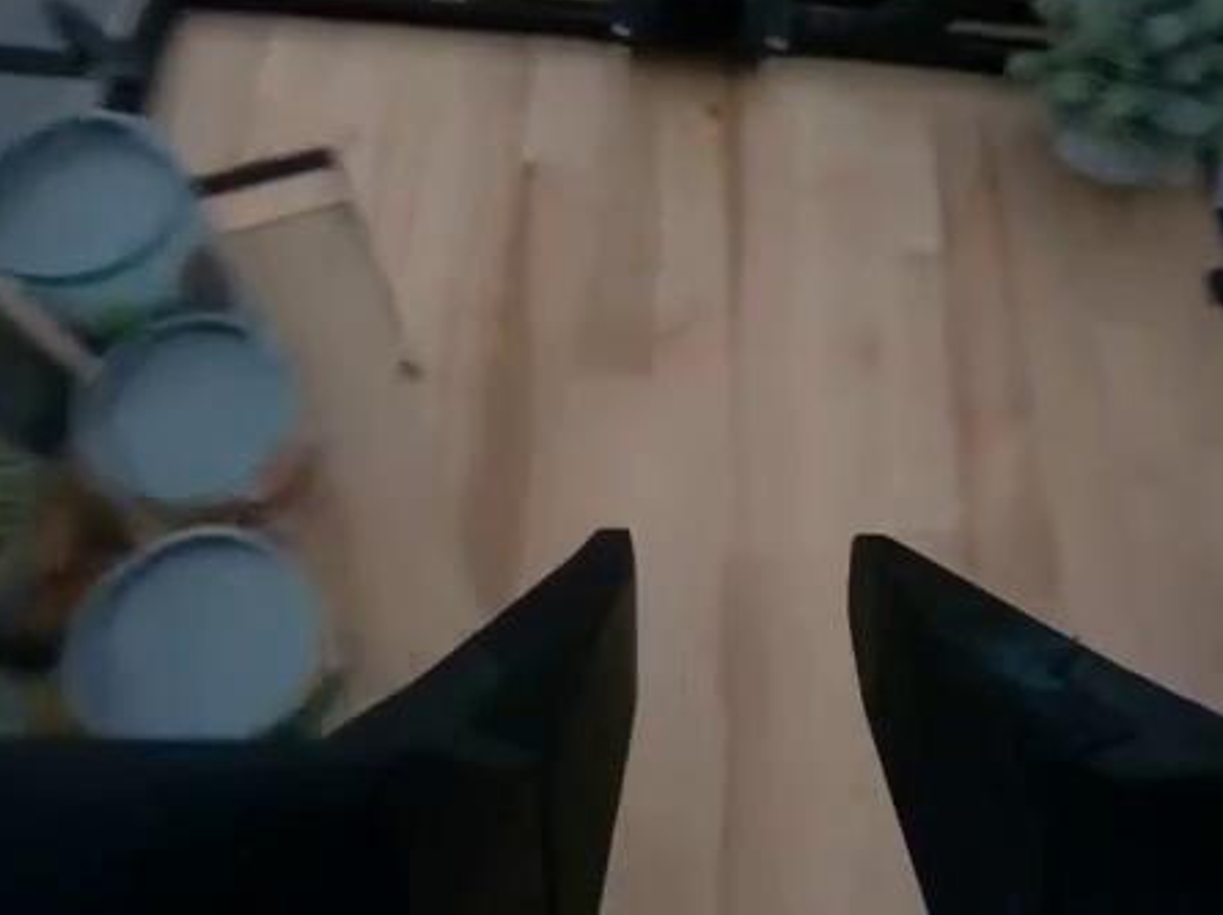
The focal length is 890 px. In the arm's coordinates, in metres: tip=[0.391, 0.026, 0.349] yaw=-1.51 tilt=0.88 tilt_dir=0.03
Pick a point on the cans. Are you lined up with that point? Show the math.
Cans: at (180, 421)
Spot straight below the gripper: (674, 848)
Offset right in the picture ≈ -0.162 m
Offset up in the picture ≈ 0.103 m
Picture right, in the arm's axes = (cos(yaw), sin(yaw)) = (cos(-1.51), sin(-1.51)) = (0.061, -0.998)
Picture up, in the arm's axes = (-sin(yaw), cos(yaw)) = (0.998, 0.061)
Move = offset right × picture right + offset up × picture up = -0.162 × (0.061, -0.998) + 0.103 × (0.998, 0.061) = (0.093, 0.168) m
Target = tip + move = (0.391, 0.026) + (0.093, 0.168) = (0.484, 0.194) m
Distance to move = √(0.093² + 0.168²) = 0.192 m
Lined up (within 0.02 m)? 0.192 ≥ 0.02, so no
